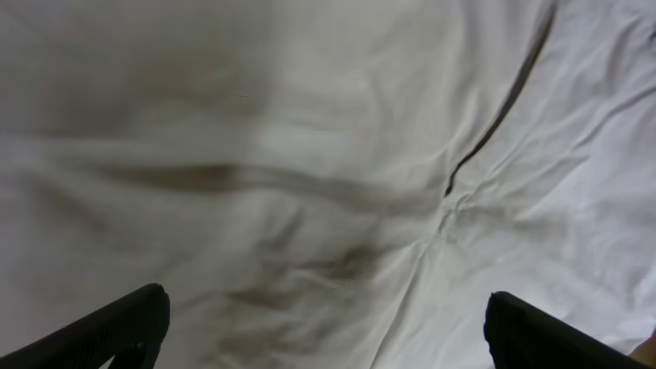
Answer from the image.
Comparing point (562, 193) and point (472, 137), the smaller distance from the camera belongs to point (472, 137).
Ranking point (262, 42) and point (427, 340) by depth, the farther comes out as point (427, 340).
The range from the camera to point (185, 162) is 16.2 cm.
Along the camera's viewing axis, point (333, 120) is 17.7 cm out.
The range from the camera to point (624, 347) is 32.3 cm.
